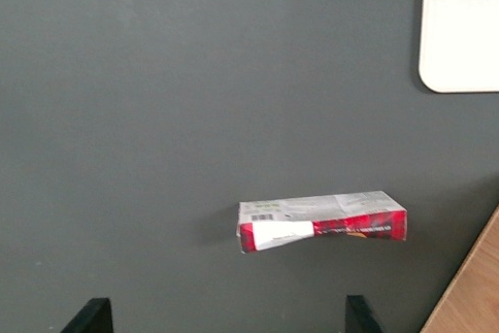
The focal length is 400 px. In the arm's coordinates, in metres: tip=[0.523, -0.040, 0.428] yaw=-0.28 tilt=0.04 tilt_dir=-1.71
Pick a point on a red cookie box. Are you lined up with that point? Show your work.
Red cookie box: at (322, 221)
Where the gripper would land: (244, 149)
Offset right in the image ~ 0.098 m
Offset up in the image ~ -0.076 m
Image right, in the arm's axes = (cos(yaw), sin(yaw)) = (cos(-0.28), sin(-0.28)) = (0.961, -0.276)
Image up, in the arm's axes = (-sin(yaw), cos(yaw)) = (0.276, 0.961)
Move = offset right * image right + offset up * image up = 0.098 * (0.961, -0.276) + (-0.076) * (0.276, 0.961) = (0.073, -0.100) m
New position = tip + move = (0.523, -0.040) + (0.073, -0.100) = (0.596, -0.140) m
Distance to move = sqrt(0.073**2 + (-0.100)**2) = 0.124 m
Lined up (within 0.02 m)? 0.124 >= 0.02, so no
